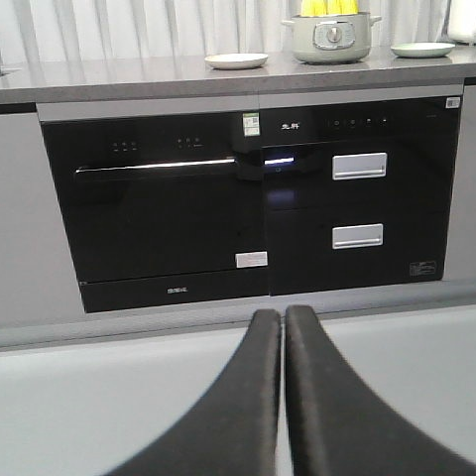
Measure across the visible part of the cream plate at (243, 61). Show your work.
True size ≈ 17.7 cm
Endpoints: (205, 61), (265, 61)
Size in the image = 265 - 205 = 60 px
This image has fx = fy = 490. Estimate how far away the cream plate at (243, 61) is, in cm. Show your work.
Depth = focal length × true size / size in the image = 490 × 17.7 / 60 = 144.6 cm
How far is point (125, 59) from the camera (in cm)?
186.1
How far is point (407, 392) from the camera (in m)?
1.352
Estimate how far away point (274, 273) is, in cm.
160.0
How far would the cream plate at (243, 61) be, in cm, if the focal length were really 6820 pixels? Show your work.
Depth = focal length × true size / size in the image = 6820 × 17.7 / 60 = 2011.9 cm
